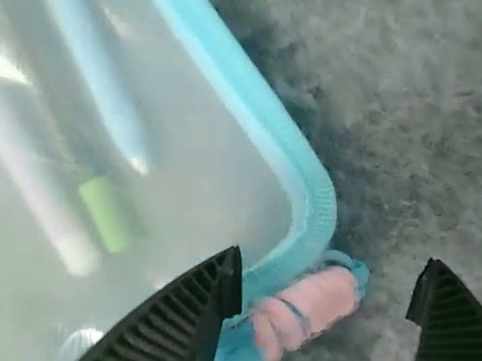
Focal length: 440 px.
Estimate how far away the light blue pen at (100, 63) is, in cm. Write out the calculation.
Actual size ≈ 1.6 cm
Endpoints: (81, 72), (111, 59)
Size in the image = √((111 - 81)² + (72 - 59)²) = 33 px
Depth = focal length · actual size / size in the image = 440 · 1.6 / 33 = 21.3 cm
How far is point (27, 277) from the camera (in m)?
0.225
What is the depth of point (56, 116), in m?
0.208
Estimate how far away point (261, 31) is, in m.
0.175
